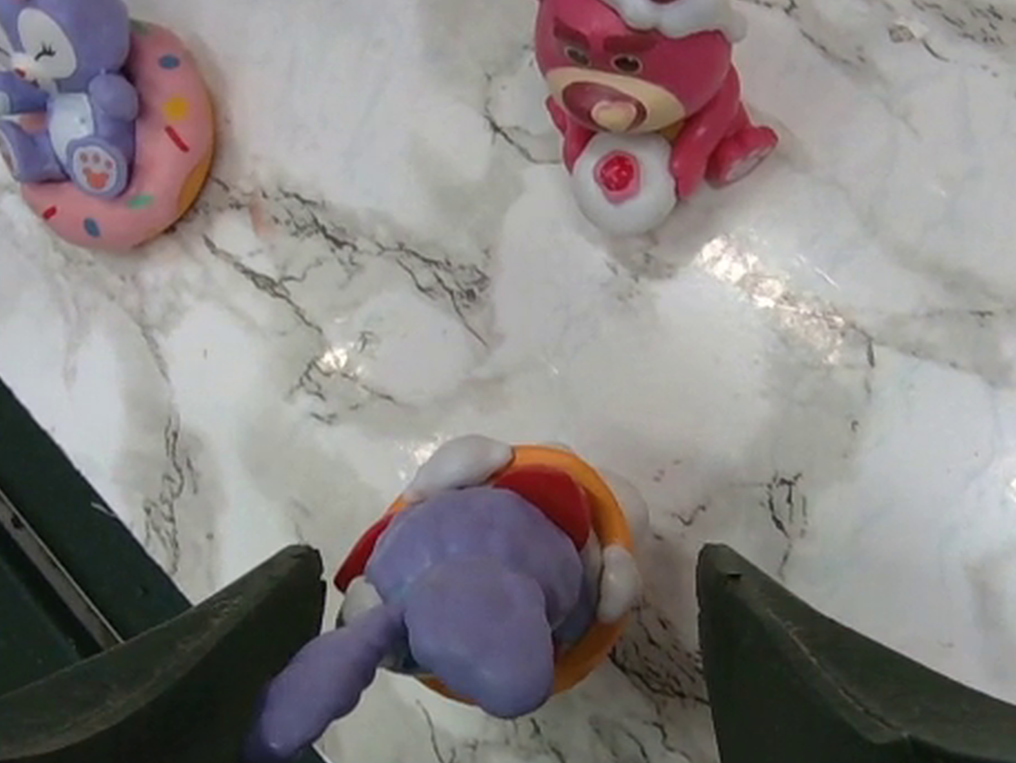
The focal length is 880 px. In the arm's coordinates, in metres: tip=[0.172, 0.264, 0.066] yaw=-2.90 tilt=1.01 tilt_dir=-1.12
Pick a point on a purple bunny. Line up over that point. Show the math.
Purple bunny: pixel (50, 16)
Where the gripper would land: (506, 569)
Gap right in the image ≈ -0.113 m
Gap up in the image ≈ 0.127 m
Image right, in the arm's axes = (cos(yaw), sin(yaw)) = (cos(-2.90), sin(-2.90)) = (-0.971, -0.239)
Image up, in the arm's axes = (-sin(yaw), cos(yaw)) = (0.239, -0.971)
Move = gap right × image right + gap up × image up = -0.113 × (-0.971, -0.239) + 0.127 × (0.239, -0.971) = (0.140, -0.096) m
New position = tip + move = (0.172, 0.264) + (0.140, -0.096) = (0.312, 0.168) m
Distance to move = √(0.140² + (-0.096)²) = 0.170 m
Lined up already (within 0.02 m)? 0.170 ≥ 0.02, so no
